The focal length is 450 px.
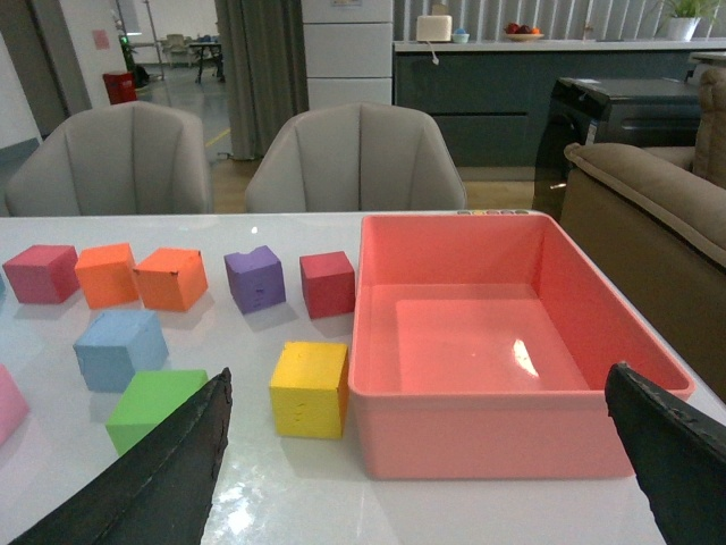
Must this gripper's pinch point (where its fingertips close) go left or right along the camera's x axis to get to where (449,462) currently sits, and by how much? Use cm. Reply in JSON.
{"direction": "right", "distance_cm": 6.0}

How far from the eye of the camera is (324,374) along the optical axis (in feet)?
1.286

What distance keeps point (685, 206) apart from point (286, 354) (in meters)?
1.161

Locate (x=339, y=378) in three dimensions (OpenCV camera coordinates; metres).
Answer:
(-0.021, 0.086, 0.389)

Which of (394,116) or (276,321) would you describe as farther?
(394,116)

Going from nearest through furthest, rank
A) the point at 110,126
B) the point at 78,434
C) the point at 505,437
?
the point at 505,437
the point at 78,434
the point at 110,126

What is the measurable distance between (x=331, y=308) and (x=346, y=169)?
1.916 feet

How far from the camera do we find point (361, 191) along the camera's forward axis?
1.091 meters

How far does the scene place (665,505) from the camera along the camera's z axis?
8.2 centimetres

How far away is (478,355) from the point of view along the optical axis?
1.663 feet

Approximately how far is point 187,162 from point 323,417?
80.9cm

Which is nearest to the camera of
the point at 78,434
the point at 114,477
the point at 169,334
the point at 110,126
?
the point at 114,477

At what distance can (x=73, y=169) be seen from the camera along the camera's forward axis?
105.0 cm

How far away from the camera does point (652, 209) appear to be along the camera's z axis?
4.066 feet

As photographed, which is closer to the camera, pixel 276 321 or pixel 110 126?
pixel 276 321

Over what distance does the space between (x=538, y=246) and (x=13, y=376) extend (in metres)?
0.646

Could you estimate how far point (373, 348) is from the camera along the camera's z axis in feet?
1.714

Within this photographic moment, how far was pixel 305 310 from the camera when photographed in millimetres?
594

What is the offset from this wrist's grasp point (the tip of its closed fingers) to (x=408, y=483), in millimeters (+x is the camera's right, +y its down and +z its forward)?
(29, 147, 272)

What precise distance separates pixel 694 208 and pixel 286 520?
1208 mm

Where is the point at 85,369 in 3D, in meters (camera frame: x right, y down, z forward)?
(-0.279, 0.092, 0.448)

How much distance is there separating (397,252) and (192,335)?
28.4 centimetres

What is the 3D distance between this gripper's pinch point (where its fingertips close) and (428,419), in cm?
24.7

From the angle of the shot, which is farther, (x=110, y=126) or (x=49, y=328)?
(x=110, y=126)

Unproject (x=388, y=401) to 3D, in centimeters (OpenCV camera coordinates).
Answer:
(1.7, 8.7, 31.9)

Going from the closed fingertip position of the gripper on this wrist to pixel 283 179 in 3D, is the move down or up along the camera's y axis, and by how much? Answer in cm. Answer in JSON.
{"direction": "up", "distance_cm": 24.3}

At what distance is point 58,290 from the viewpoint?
0.606 m
